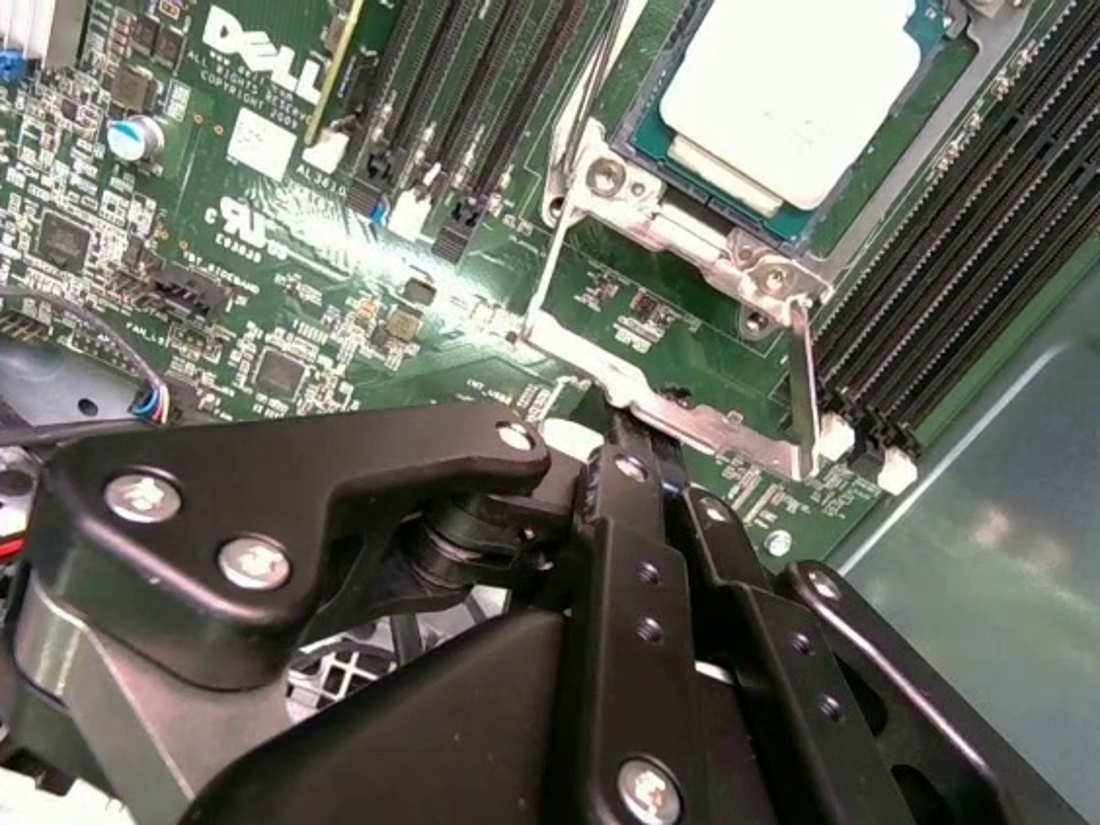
Input: Measure the width of the white sticker @ (x=262, y=145) from the image. [metres]
Output: The white sticker @ (x=262, y=145): about 0.013 meters.
Input: What depth would a depth sensor at the camera report for the white sticker @ (x=262, y=145), in metres?
Output: It's about 0.175 meters away.
